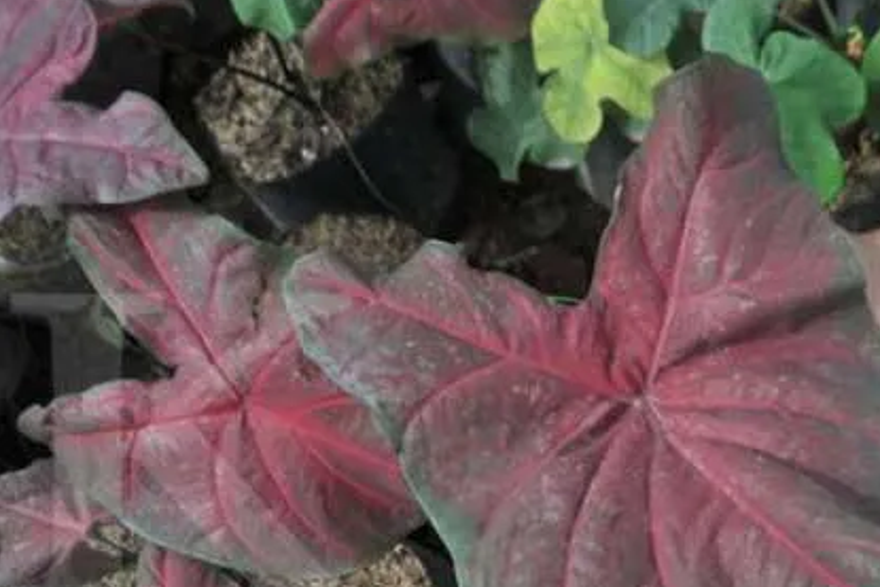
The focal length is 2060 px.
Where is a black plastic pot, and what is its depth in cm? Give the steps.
Pixel: (376, 172)
Edges: (266, 210), (450, 145)
Apparent size = √((450 − 266)² + (210 − 145)²) = 195 px
Real size ≈ 16.1 cm
Depth = focal length × real size ÷ apparent size = 2060 × 16.1 ÷ 195 = 170.1 cm
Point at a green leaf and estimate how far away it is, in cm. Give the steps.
Pixel: (813, 107)
Edges: (798, 37), (830, 200)
Apparent size = √((830 − 798)² + (200 − 37)²) = 166 px
Real size ≈ 11.2 cm
Depth = focal length × real size ÷ apparent size = 2060 × 11.2 ÷ 166 = 139.0 cm
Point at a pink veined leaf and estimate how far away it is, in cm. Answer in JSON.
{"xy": [662, 435], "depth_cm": 113.3}
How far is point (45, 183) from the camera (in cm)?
124.4
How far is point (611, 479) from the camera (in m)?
1.114
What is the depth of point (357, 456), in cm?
126.2
